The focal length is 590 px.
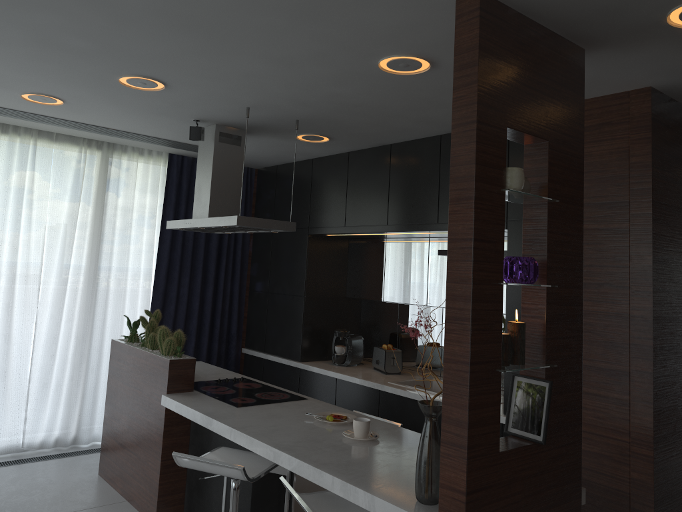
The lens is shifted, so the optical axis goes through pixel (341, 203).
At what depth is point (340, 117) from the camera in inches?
151

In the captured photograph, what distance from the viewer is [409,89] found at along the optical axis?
3.18 meters

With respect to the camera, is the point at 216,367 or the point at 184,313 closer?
the point at 216,367

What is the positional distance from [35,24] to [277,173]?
3.24m

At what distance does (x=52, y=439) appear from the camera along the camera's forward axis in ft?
15.6

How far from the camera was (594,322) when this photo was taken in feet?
9.86

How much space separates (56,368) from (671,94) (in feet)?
15.8

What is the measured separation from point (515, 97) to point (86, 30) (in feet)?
6.12

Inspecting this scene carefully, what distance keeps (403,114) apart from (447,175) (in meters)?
0.62

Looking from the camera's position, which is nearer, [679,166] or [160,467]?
[679,166]

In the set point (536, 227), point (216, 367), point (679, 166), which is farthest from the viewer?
point (216, 367)

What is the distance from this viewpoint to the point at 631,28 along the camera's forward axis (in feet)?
7.51

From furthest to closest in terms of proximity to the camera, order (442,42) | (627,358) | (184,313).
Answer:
(184,313), (627,358), (442,42)

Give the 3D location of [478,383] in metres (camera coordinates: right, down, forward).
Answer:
(0.45, 0.59, 1.93)

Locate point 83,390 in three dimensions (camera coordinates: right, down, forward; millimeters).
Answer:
(-2161, 1567, 4938)

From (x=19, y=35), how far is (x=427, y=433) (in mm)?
3168

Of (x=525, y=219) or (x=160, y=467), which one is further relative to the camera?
(x=160, y=467)

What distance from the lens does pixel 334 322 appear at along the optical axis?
17.5 feet

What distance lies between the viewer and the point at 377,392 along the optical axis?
4.32m

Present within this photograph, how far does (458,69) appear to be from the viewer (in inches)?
82.1

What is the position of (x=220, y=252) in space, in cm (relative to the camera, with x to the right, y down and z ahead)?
(-118, 48, 578)

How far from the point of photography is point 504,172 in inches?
82.1

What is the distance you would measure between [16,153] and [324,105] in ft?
9.02
